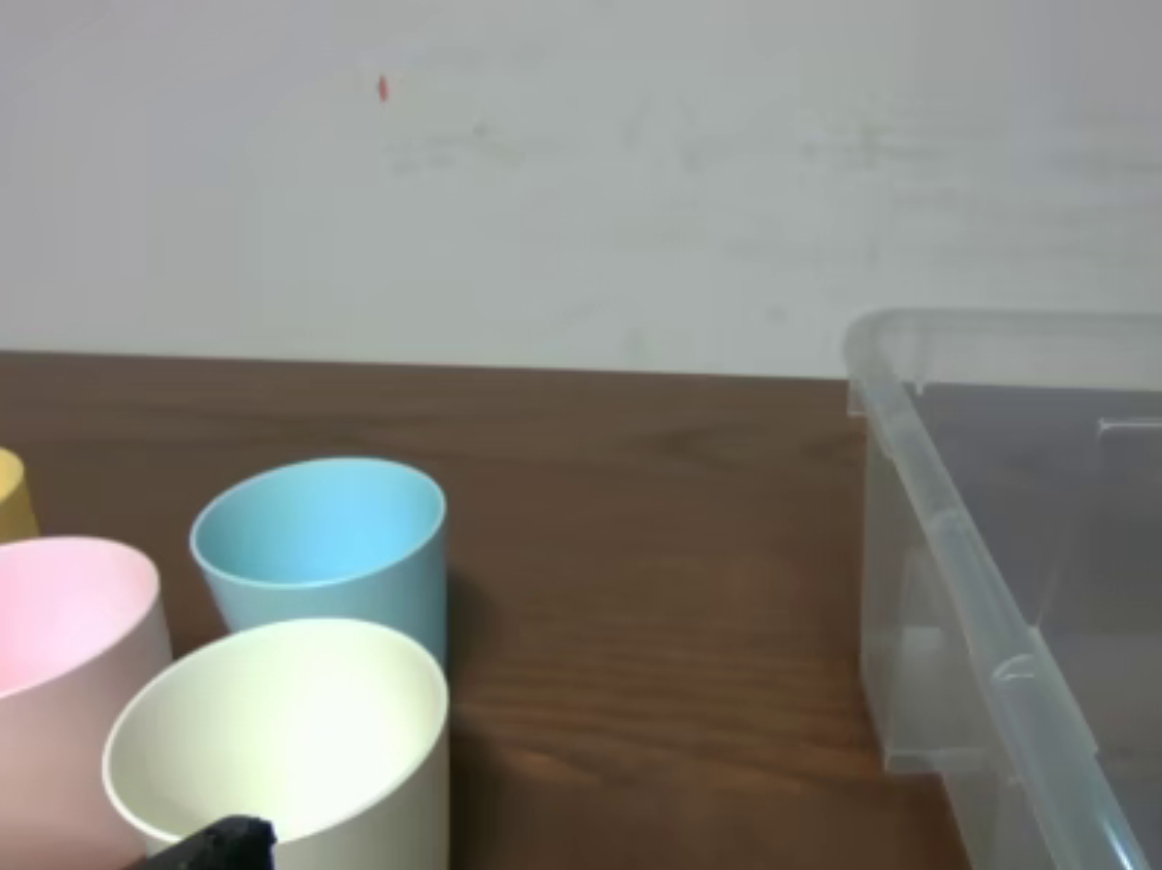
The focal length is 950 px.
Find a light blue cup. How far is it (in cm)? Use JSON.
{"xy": [319, 538], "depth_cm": 33.8}
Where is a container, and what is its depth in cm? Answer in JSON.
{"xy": [1157, 480], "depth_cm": 35.5}
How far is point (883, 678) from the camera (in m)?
0.34
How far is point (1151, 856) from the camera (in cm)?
29.9
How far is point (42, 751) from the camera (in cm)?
24.3
